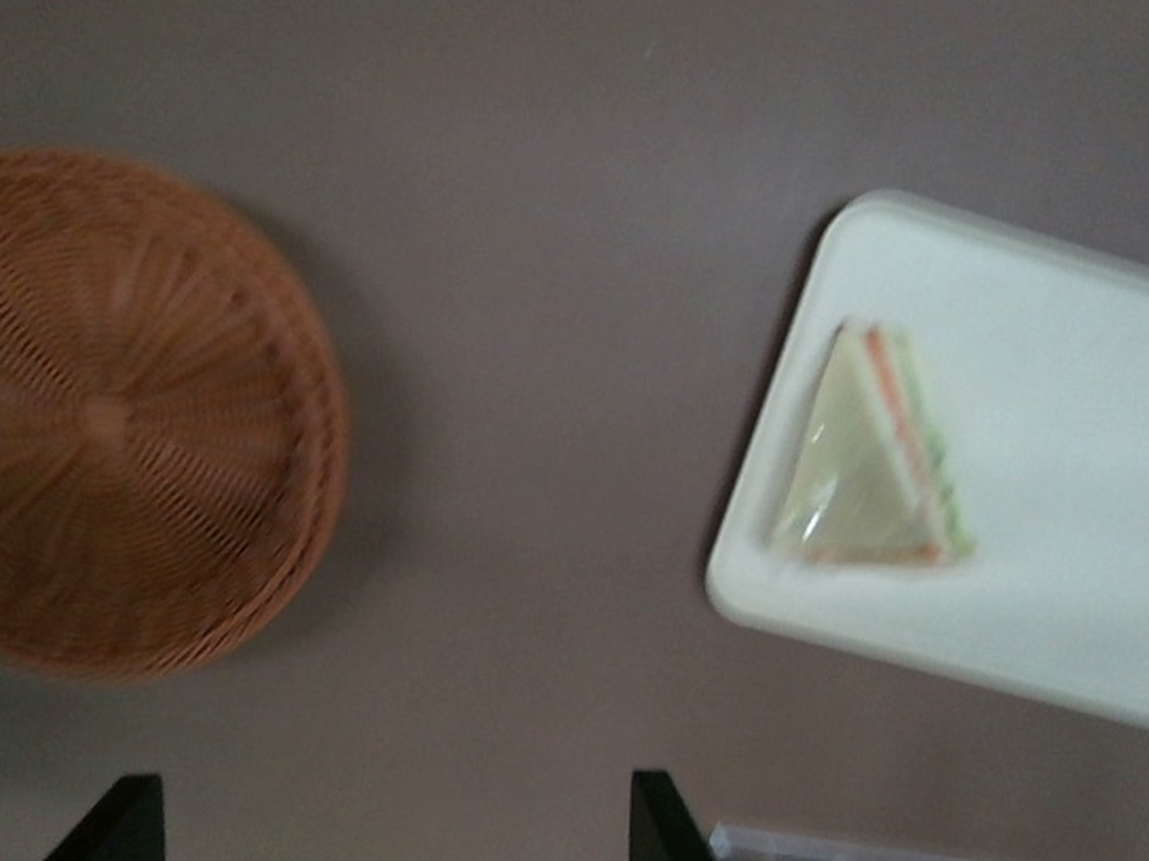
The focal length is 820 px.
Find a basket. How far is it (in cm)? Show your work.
Position in the image: (83, 412)
Opposite edges: (89, 155), (89, 674)
Span in pixels = 674 - 155 = 519 px
Actual span ≈ 27.8 cm
Distance from the camera = focal length · actual span / span in pixels = 820 · 27.8 / 519 = 43.9 cm
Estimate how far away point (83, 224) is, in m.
0.444
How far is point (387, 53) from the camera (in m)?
0.450
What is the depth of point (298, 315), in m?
0.434
